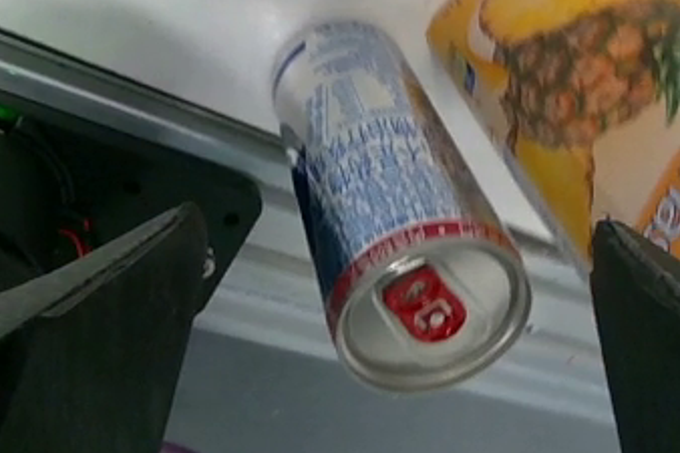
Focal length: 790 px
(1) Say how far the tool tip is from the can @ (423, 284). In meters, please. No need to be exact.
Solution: Around 0.04m to the can @ (423, 284).
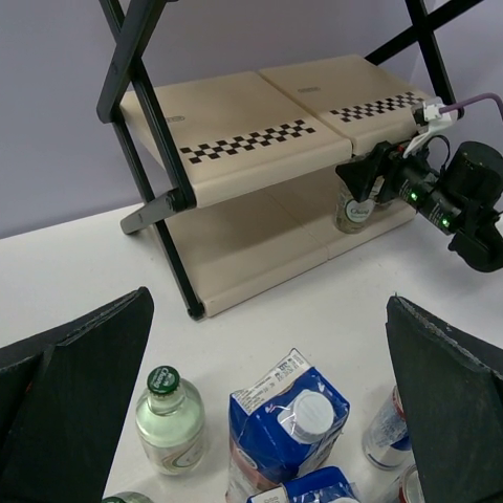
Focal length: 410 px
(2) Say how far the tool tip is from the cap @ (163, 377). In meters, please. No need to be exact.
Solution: Around 0.24m to the cap @ (163, 377).
